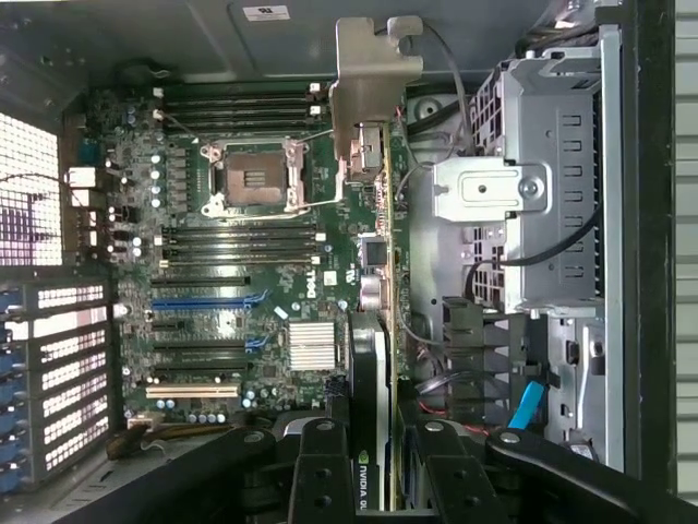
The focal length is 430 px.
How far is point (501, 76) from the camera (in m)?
0.33
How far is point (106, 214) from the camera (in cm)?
40.3
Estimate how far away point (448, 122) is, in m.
0.42
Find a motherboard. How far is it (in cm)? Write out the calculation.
Position in the image: (241, 261)
Endpoints: (106, 260), (407, 242)
Size in pixels = √((407 − 106)² + (260 − 242)²) = 302 px
Actual size ≈ 28.9 cm
Distance from the camera = focal length × actual size ÷ size in pixels = 430 × 28.9 ÷ 302 = 41.1 cm
